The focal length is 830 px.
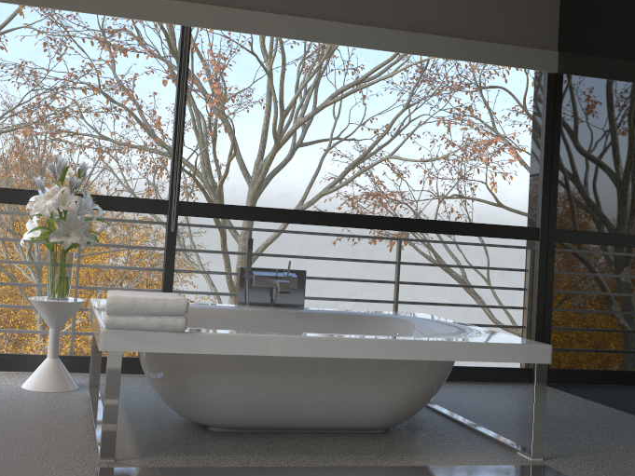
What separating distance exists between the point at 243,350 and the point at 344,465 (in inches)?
24.4

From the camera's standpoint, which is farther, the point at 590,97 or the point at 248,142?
the point at 248,142

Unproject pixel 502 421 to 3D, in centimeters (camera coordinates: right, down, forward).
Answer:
(98, 97, 451)

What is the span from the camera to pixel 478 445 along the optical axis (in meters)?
3.92

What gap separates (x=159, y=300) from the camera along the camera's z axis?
3197 millimetres

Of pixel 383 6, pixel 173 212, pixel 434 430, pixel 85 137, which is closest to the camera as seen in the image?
pixel 434 430

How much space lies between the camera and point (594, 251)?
5391mm

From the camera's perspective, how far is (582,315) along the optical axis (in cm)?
548

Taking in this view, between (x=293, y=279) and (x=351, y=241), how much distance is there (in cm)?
242

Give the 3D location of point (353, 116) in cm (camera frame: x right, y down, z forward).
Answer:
(32, -107, 730)

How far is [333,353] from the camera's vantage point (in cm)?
343

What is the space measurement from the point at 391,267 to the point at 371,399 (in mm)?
3558

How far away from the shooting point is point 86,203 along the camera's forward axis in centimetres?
452

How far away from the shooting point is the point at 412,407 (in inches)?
155

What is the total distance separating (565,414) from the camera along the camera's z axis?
483cm

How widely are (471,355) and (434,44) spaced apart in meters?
2.68

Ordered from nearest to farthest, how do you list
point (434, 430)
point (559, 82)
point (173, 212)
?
point (434, 430) → point (173, 212) → point (559, 82)

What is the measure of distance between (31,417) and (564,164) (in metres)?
3.83

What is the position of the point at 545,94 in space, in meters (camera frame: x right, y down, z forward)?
(1.61, -1.02, 5.88)

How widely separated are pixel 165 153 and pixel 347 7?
522 inches

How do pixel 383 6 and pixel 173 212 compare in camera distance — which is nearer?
pixel 173 212

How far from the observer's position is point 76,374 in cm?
491

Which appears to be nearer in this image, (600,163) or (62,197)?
(62,197)
